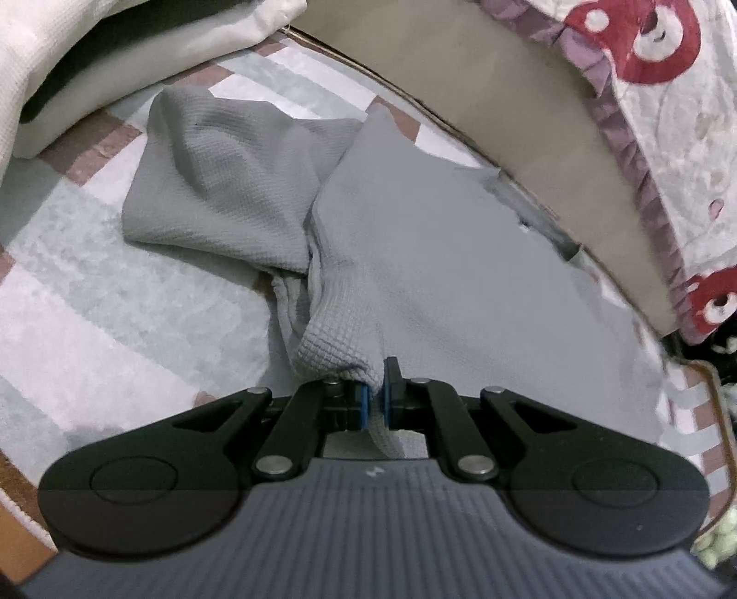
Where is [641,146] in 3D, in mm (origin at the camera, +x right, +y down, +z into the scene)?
(408, -218, 383)

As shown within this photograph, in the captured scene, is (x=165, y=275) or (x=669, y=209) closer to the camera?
(x=165, y=275)

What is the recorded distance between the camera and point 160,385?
144 millimetres

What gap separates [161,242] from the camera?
16.8cm

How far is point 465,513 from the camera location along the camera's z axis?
1.90 inches

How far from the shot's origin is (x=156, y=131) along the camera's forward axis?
0.634 ft

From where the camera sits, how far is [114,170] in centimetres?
17.4

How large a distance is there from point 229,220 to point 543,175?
0.49 metres

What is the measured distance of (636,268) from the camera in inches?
21.80

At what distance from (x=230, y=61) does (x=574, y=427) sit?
1.338 ft

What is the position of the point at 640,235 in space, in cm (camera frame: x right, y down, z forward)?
(48.8, -9.7, 49.9)

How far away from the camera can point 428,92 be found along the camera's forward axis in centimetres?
44.5

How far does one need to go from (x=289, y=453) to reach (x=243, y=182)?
0.17 meters

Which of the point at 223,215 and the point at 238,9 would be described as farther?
the point at 238,9

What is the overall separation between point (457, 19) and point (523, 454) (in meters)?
0.49

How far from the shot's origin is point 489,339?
0.853ft

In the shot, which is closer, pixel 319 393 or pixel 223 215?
pixel 319 393
